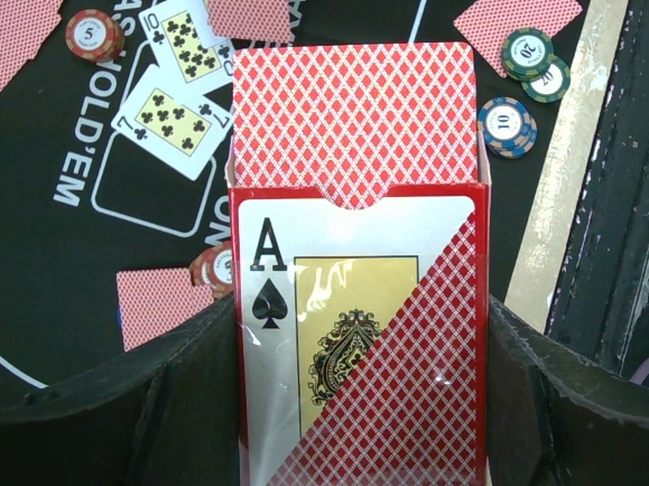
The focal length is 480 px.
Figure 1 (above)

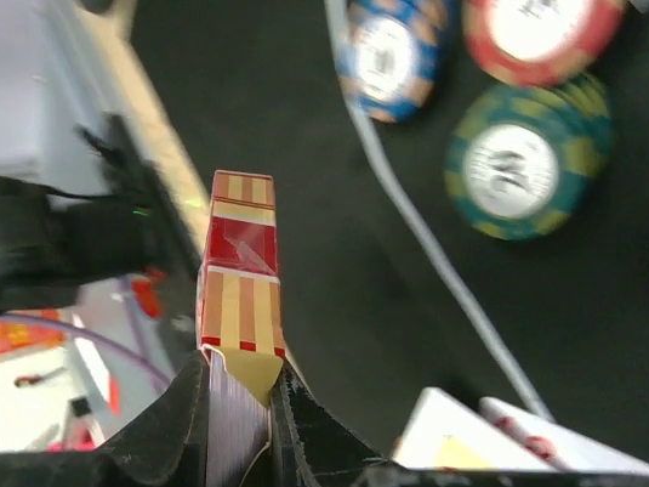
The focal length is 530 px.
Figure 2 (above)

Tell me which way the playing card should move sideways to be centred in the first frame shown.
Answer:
Right
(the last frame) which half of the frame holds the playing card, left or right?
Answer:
Right
